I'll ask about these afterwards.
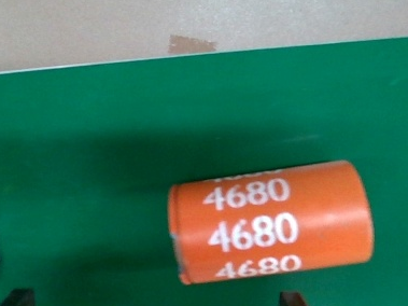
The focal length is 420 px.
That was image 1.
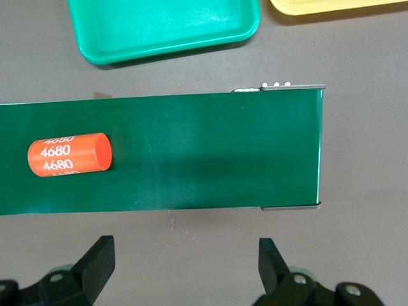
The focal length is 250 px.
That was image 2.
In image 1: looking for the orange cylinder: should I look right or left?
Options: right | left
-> right
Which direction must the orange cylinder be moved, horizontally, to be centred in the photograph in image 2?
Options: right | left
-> right
